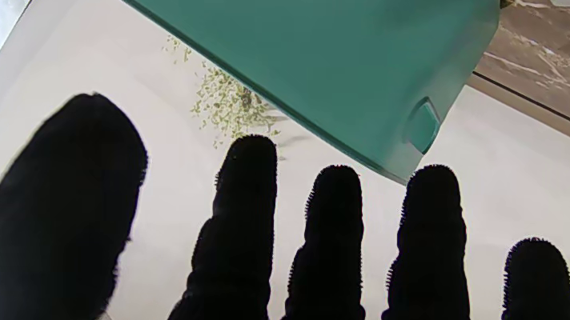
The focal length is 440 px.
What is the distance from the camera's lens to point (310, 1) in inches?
9.76

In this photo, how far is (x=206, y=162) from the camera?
0.726 m

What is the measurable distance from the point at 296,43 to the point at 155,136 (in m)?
0.588

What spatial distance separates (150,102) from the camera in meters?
0.803

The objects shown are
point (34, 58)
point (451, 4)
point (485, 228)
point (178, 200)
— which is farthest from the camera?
point (34, 58)

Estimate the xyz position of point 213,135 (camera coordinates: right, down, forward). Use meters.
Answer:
(-0.119, -0.041, 0.730)

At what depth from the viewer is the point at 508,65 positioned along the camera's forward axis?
1.351 feet

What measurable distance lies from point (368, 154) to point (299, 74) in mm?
58

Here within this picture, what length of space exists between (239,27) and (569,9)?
20.0 centimetres

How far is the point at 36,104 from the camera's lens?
37.00 inches

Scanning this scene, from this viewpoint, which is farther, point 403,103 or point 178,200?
point 178,200

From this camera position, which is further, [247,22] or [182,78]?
[182,78]

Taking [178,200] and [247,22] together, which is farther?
[178,200]

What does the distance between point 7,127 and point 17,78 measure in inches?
4.67

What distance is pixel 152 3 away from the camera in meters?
0.290

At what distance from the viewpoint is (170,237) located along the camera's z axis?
2.383ft

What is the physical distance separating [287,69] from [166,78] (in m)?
0.607

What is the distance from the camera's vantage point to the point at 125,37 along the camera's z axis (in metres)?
0.875

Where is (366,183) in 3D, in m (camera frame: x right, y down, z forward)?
(0.114, 0.033, 0.616)

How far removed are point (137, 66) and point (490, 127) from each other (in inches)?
24.74

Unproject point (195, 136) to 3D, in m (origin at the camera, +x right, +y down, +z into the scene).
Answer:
(-0.152, -0.040, 0.744)

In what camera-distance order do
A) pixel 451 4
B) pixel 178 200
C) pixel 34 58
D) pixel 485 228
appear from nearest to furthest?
pixel 451 4 < pixel 485 228 < pixel 178 200 < pixel 34 58

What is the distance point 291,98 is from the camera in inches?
9.28
